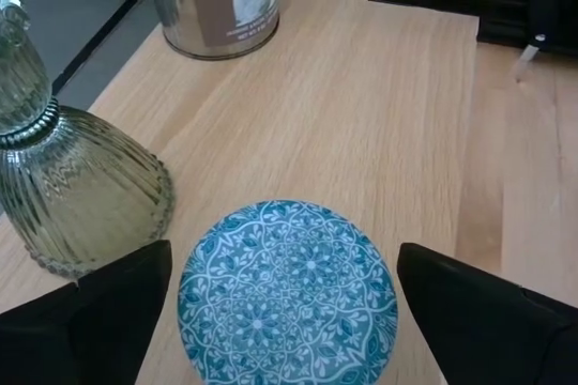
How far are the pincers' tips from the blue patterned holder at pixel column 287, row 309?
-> 20 mm
